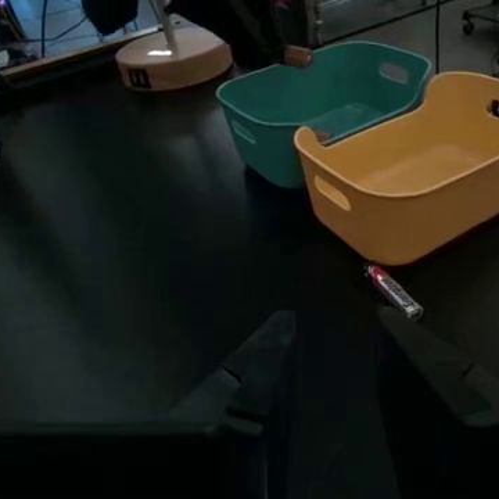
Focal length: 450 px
Which way should the yellow bin located at (413, 201) slide to reach the nearer side edge of the photo, left or right?

Right.

Would rotating the camera to the left push the teal bin located at (358, 88) further from the centre of view?

Yes.

